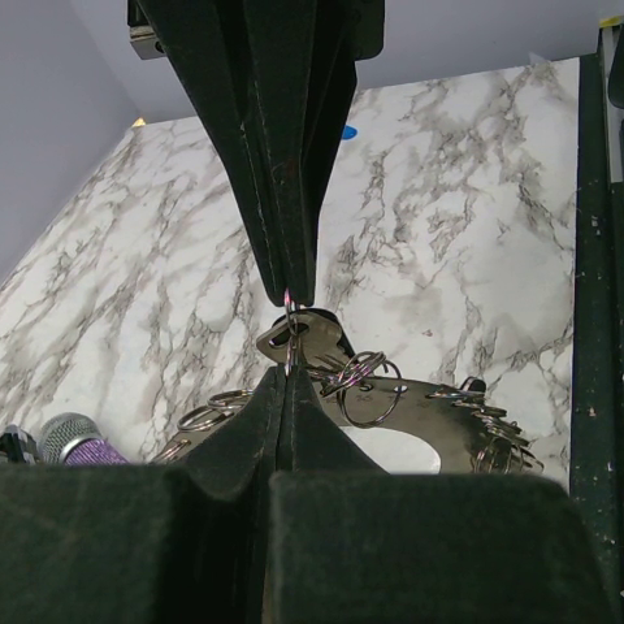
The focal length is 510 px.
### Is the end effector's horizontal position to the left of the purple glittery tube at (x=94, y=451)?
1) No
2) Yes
1

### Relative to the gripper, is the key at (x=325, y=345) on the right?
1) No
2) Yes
2

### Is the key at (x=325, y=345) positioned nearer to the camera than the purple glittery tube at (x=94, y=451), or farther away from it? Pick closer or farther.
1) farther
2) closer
2

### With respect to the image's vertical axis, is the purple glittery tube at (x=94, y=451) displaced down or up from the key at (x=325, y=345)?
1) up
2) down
2

